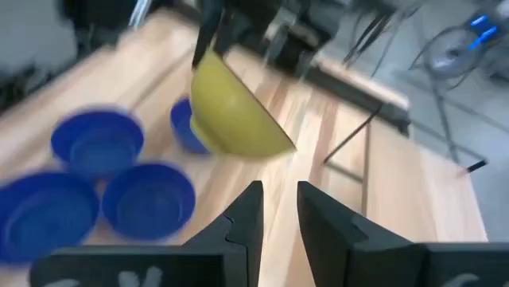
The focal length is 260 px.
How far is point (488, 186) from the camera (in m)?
2.19
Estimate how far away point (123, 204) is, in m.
0.36
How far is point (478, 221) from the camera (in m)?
0.38
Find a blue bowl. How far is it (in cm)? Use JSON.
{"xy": [149, 199], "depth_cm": 38.1}
